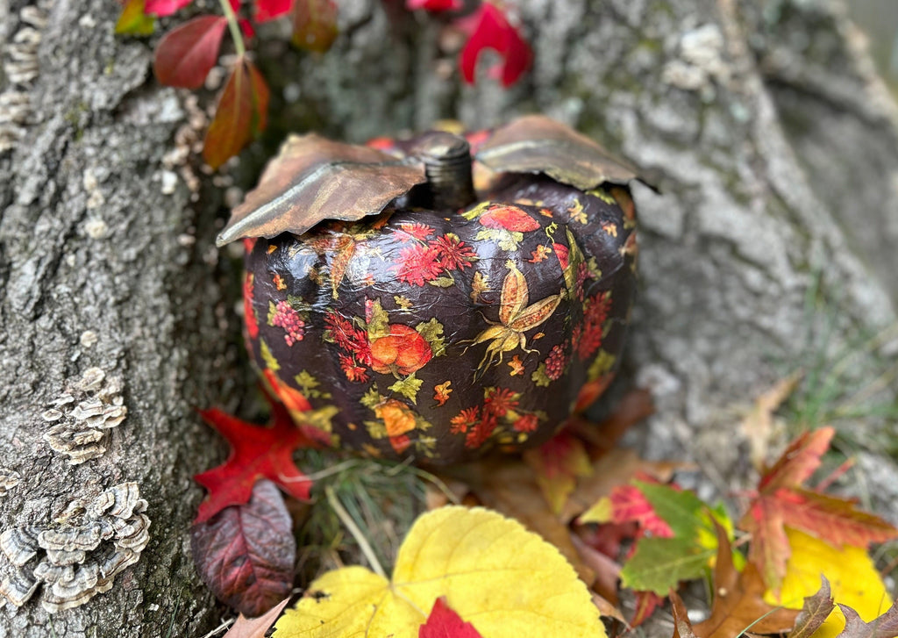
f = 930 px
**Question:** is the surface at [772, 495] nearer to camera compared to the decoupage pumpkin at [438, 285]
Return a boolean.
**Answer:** false

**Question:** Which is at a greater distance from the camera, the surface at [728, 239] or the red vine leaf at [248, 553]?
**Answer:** the surface at [728, 239]

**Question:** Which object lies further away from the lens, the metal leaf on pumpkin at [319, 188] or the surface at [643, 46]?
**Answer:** the surface at [643, 46]

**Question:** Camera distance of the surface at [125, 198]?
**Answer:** 17.5 inches

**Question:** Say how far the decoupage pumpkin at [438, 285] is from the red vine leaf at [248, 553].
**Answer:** 5.8 inches

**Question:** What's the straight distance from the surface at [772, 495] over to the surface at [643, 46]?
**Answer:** 10.4 inches

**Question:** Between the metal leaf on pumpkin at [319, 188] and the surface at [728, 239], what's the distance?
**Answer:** 10.2 inches

